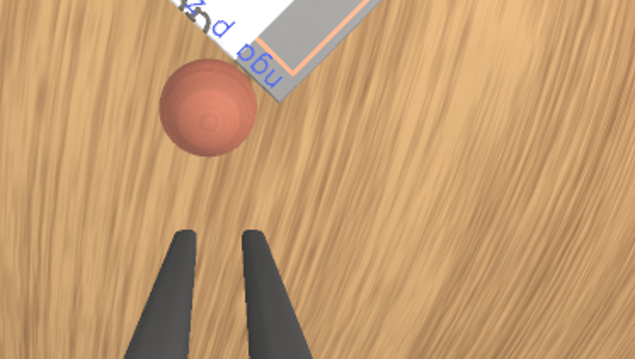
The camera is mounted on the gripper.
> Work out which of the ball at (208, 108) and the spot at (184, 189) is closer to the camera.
The ball at (208, 108), by the look of it.
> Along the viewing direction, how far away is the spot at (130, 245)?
Estimated at 9.0 in.
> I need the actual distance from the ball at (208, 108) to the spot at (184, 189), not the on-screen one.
Approximately 2.6 in.
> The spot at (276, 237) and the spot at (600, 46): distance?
Roughly 8.5 in.
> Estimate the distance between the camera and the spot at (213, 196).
9.0 in.
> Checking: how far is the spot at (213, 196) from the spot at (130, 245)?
Around 2.0 in.
